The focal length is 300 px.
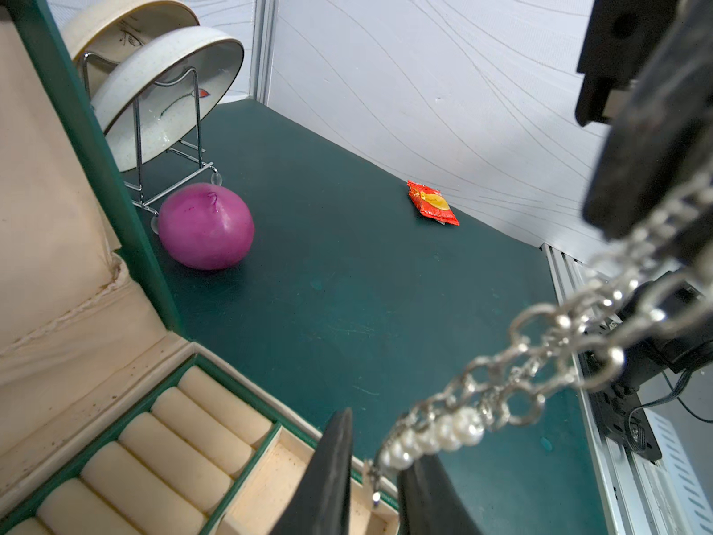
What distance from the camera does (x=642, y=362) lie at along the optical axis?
0.345 metres

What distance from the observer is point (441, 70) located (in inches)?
21.46

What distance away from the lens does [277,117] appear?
2.099ft

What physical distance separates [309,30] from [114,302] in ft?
2.132

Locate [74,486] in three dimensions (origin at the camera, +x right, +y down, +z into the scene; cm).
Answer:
(-12.3, 9.0, 14.3)

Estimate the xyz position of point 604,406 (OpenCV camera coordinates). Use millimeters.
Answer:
(291, 152, 334)

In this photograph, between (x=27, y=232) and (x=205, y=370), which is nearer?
(x=27, y=232)

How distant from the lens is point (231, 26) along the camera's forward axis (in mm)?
599

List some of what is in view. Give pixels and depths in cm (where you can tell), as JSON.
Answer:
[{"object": "table", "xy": [370, 287], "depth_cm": 36.8}, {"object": "jewelry chain", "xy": [532, 356]}]

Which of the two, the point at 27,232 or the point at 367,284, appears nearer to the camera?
the point at 27,232

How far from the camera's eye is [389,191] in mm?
566

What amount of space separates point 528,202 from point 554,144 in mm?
108

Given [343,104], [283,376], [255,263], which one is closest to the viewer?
[283,376]

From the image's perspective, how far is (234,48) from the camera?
29.9 centimetres

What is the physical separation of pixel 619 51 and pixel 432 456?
128 millimetres

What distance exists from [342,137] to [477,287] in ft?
1.478

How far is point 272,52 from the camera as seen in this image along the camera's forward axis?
2.193 feet

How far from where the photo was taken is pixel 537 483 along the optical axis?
26.1cm
